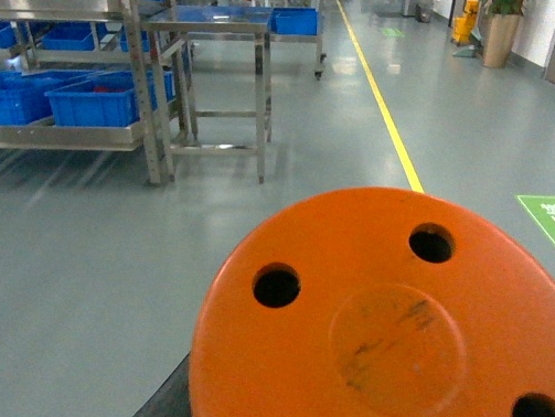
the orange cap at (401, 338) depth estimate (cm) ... 7
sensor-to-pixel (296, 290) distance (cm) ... 8
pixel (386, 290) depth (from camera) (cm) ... 7
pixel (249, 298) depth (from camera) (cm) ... 8
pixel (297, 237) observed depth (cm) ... 8
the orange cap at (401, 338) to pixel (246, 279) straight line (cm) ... 3
